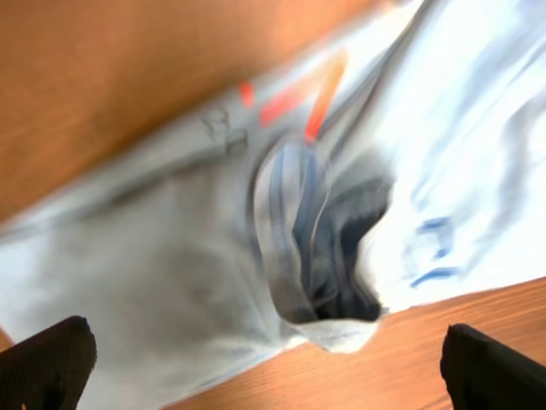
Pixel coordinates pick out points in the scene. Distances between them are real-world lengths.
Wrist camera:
Tell me the distance between point x=333, y=179 and point x=396, y=311. Round it. Answer in a sentence.
The actual distance between point x=333, y=179 and point x=396, y=311 is close to 4 inches.
Is point x=232, y=43 or is point x=333, y=179 the farther one from the camera? Answer in a sentence.
When point x=232, y=43 and point x=333, y=179 are compared by camera distance, the farther is point x=333, y=179.
If you stretched a string from point x=413, y=275 straight to point x=232, y=43, how long would it be? Round it. Answer in a sentence.
The direct distance between point x=413, y=275 and point x=232, y=43 works out to 7 inches.
Find the real distance, not the image one, between point x=370, y=138 and point x=201, y=51. Round it. Answer in a sentence.
The distance separating point x=370, y=138 and point x=201, y=51 is roughly 4 inches.
which of point x=396, y=311 and point x=370, y=138 does the camera see from farther away
Answer in a sentence.
Out of point x=396, y=311 and point x=370, y=138, the one further from the camera is point x=396, y=311.
Am I right that point x=201, y=51 is closer to the camera than point x=431, y=189, or not? Return a boolean.
True
Find the depth of point x=413, y=275. Round it. Answer in a sentence.
Point x=413, y=275 has a depth from the camera of 9 inches.
